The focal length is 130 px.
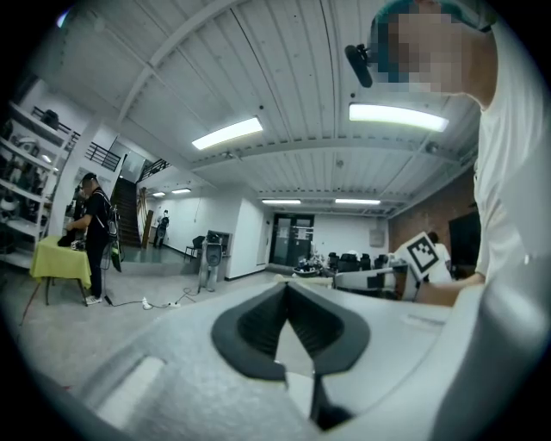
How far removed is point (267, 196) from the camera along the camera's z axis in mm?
4371

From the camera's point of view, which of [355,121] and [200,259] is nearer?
[355,121]

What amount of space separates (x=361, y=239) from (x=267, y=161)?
169.30 inches

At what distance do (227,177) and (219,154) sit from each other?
105.0 centimetres

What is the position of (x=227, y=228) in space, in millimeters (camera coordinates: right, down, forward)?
(-1494, 262, 3593)

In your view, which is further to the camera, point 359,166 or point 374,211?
point 374,211

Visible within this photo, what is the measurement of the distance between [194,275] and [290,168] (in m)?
3.679

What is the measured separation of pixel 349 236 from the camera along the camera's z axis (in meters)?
4.552

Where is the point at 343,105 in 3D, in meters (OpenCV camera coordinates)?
(0.862, -1.530, 1.294)

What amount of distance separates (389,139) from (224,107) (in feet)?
8.851

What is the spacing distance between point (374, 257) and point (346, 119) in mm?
4734

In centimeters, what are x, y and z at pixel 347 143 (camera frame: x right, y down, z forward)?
(111.5, -125.5, 181.3)

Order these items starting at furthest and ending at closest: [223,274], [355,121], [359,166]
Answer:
[223,274]
[359,166]
[355,121]

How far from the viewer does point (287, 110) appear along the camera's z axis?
1.549 metres

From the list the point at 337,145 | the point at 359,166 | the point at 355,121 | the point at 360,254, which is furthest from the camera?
the point at 360,254

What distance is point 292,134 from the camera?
1991 mm

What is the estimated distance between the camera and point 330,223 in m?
4.811

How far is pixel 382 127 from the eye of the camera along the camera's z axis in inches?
55.70

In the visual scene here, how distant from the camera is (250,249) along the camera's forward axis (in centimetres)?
408.3

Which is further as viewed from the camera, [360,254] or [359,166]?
[360,254]

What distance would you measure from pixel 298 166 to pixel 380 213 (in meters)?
3.882

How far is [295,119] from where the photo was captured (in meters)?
1.681

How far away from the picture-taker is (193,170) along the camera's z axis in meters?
3.013
